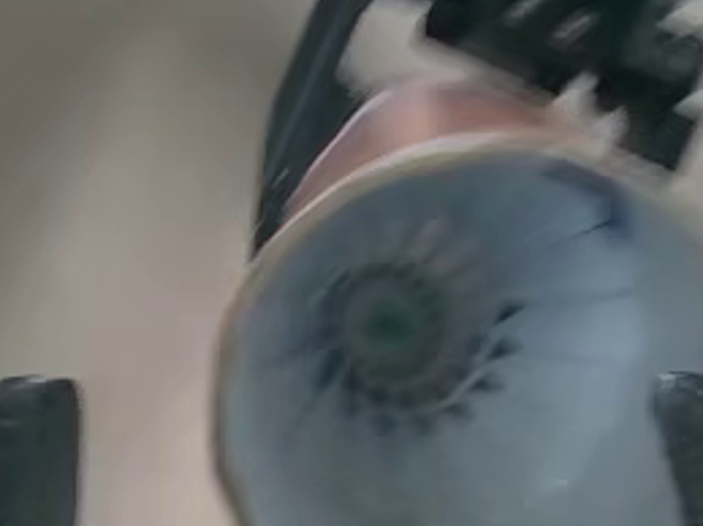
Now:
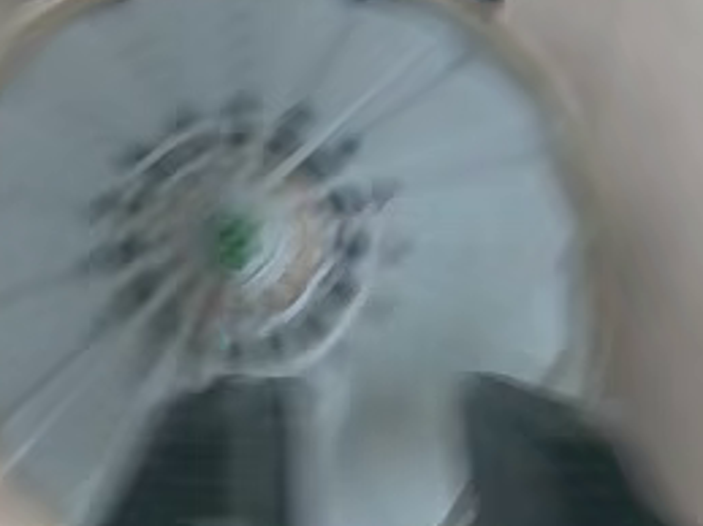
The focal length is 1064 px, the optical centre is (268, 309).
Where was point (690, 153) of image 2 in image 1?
out of view
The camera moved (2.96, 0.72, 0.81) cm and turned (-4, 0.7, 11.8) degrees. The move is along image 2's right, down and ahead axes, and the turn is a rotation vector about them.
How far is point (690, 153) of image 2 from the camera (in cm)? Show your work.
Match in image 1: out of view, so can't triangulate
Depth ≈ 27.2 cm
